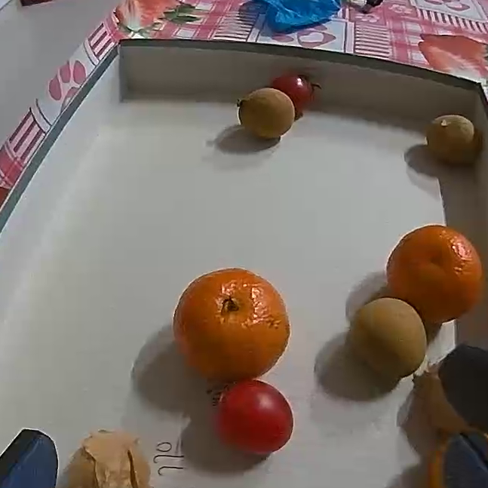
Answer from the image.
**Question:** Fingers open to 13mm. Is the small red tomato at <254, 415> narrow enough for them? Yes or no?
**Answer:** No.

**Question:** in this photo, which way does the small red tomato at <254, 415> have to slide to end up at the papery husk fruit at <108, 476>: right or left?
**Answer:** Left.

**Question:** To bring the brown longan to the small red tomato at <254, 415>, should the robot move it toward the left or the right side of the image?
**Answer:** Left.

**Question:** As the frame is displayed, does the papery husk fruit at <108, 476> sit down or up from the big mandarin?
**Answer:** Down.

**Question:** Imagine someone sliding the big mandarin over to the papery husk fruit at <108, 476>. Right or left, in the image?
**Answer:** Left.

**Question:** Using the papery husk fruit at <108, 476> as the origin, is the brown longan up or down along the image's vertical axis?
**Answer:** Up.

